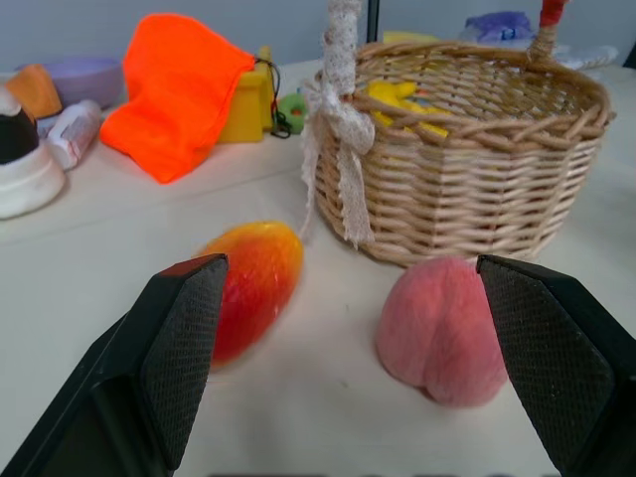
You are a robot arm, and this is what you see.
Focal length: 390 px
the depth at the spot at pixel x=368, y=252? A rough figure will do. 11 inches
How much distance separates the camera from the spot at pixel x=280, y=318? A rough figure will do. 9 inches
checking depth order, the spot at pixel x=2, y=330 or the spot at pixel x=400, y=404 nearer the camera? the spot at pixel x=400, y=404
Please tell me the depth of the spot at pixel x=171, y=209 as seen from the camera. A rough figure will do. 13 inches
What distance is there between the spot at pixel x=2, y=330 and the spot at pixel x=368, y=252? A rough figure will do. 9 inches
